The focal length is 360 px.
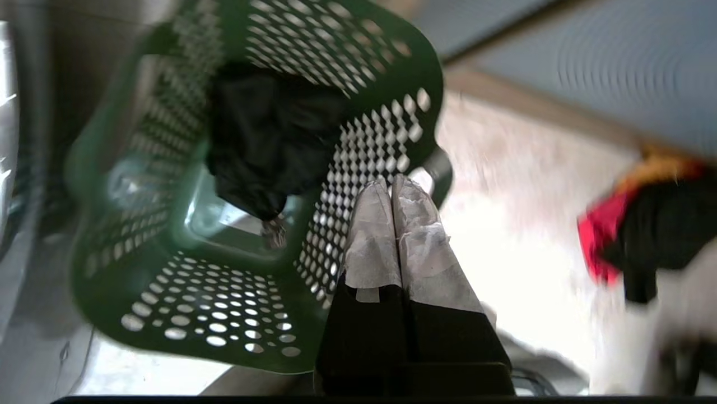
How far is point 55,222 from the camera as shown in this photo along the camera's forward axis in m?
0.30

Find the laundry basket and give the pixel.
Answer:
(167, 291)

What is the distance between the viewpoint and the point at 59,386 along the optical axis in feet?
1.20
